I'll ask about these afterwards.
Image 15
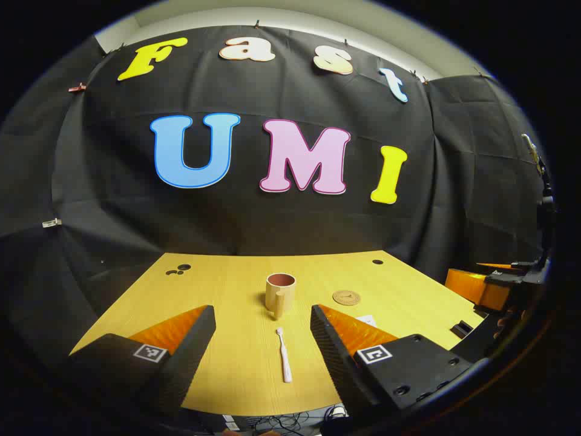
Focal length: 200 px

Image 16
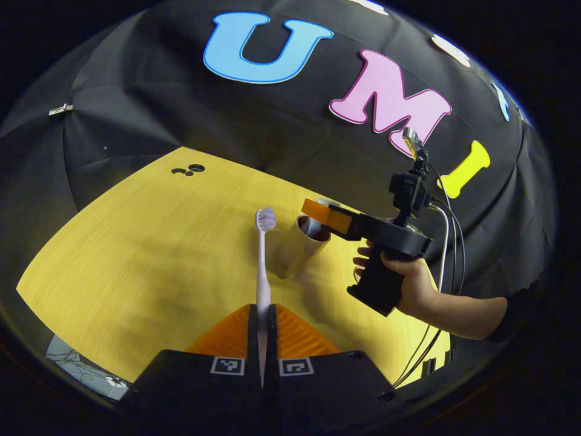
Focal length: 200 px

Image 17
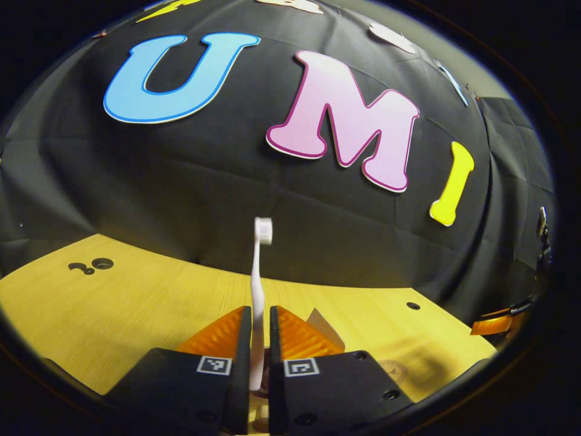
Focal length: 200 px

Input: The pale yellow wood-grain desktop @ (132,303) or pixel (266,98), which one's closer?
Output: the pale yellow wood-grain desktop @ (132,303)
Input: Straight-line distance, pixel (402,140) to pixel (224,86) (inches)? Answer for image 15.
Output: 31.7 inches
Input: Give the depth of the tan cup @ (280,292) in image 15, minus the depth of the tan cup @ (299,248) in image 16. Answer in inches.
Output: 2.8 inches
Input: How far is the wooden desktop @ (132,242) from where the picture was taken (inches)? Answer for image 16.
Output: 10.2 inches
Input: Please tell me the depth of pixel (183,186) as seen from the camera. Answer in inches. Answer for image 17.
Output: 12.8 inches
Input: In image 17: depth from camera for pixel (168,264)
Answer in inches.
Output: 14.3 inches
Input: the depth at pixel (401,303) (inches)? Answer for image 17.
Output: 18.2 inches
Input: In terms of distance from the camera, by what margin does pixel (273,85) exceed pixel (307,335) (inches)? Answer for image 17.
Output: 7.6 inches
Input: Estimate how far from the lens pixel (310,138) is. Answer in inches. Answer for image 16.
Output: 21.2 inches
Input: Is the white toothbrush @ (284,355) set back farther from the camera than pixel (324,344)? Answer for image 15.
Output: yes
